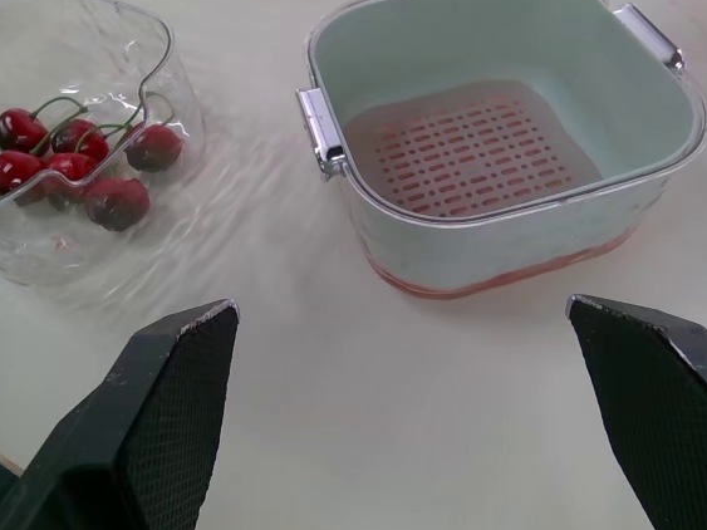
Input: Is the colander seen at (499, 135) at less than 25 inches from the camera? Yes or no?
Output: Yes
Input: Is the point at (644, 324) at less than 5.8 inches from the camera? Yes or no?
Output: Yes
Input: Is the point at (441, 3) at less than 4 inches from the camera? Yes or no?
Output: No
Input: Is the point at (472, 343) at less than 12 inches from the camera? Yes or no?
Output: Yes
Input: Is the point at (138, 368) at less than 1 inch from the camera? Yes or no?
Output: No
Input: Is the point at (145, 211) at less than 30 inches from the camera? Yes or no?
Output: Yes
